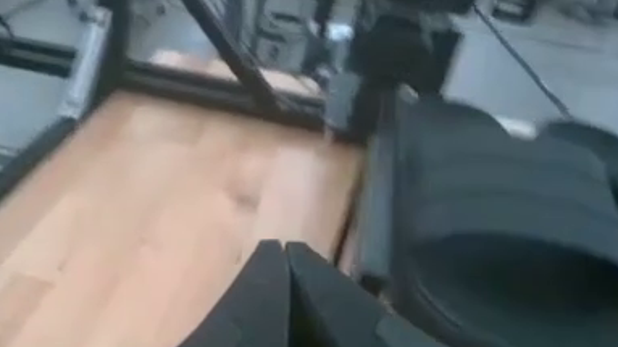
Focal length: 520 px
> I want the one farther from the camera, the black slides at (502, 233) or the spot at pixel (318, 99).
The spot at pixel (318, 99)
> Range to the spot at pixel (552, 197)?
23.3 centimetres
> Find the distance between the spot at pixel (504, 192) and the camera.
23.2 centimetres
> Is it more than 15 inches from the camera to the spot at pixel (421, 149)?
No
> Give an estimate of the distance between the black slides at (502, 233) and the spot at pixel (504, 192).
2.1 centimetres
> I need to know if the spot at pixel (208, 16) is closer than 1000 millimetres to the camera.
Yes
